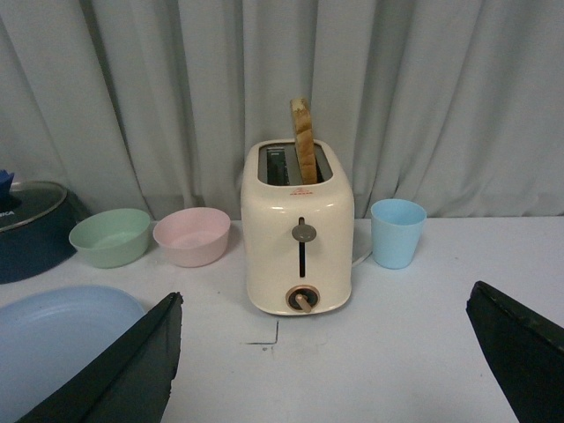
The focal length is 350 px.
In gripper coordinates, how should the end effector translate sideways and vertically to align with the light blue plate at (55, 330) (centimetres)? Go 27.4 cm to the left and 25.1 cm down.
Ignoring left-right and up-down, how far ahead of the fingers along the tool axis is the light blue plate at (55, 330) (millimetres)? Looks like 208 mm.
